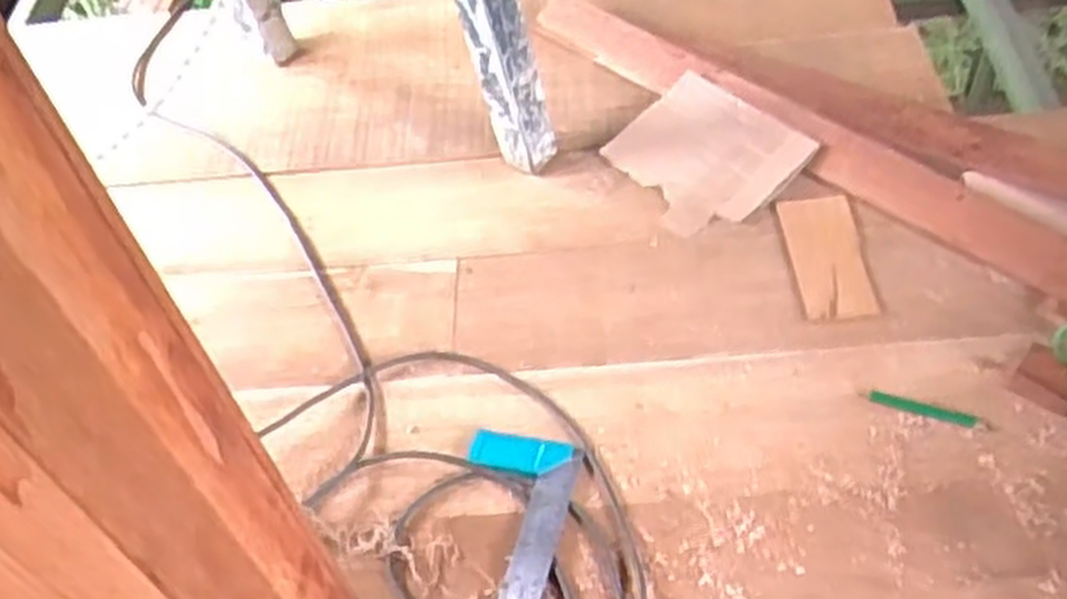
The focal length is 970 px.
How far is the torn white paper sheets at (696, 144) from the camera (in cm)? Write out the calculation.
Edge pixels: (665, 226), (781, 121)
Physical span ≈ 18.9 cm
Span in pixels = √((781 − 665)² + (226 − 121)²) = 156 px
Depth = focal length × physical span / span in pixels = 970 × 18.9 / 156 = 117.5 cm
